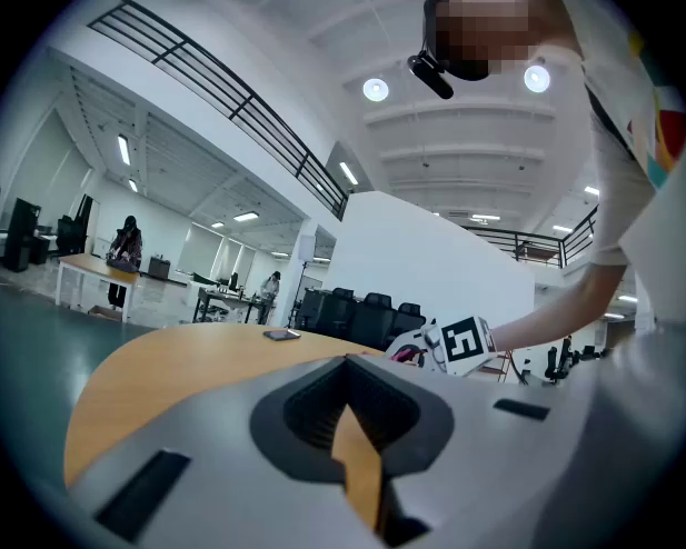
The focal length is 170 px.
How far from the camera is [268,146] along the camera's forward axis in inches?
89.34

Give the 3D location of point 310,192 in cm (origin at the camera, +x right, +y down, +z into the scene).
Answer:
(-63.4, -159.8, 305.0)

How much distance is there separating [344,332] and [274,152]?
3.097 m

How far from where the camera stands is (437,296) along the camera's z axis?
2.526 m

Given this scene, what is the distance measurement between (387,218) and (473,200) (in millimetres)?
4112

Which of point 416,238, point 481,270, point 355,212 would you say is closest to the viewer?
point 481,270

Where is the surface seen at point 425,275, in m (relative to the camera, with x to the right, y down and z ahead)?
(1.416, 0.012, 2.709)

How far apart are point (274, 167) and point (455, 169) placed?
5.241 m

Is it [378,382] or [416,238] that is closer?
[378,382]

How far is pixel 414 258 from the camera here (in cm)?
287.9

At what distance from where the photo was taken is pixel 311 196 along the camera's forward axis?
309.3cm

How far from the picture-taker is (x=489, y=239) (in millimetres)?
3418

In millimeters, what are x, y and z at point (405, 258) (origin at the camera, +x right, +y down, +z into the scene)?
(1146, -297, 2965)

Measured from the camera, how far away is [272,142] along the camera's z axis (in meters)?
2.306

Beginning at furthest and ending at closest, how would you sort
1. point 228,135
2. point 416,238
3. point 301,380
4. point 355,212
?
point 355,212
point 416,238
point 228,135
point 301,380

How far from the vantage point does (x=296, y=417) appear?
57mm

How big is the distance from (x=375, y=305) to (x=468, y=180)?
543.8 centimetres

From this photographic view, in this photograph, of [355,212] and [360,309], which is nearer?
[360,309]

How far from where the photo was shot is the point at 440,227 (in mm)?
2751

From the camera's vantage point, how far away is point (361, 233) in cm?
359.0

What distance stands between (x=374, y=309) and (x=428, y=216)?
85.43 inches

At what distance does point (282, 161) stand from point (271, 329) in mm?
3047
